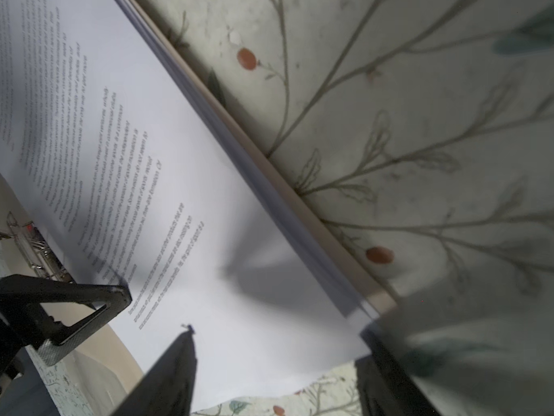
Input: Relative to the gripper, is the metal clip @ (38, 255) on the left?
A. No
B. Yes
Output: B
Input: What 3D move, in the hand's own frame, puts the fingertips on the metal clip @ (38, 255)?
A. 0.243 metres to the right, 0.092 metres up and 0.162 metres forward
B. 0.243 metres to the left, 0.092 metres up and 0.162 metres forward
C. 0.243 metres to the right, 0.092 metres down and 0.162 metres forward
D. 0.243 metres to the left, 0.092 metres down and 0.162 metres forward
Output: D
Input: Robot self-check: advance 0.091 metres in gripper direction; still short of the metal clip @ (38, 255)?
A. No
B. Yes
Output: B
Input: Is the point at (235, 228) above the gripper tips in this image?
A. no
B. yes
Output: B
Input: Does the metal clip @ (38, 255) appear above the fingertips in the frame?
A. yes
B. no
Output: A
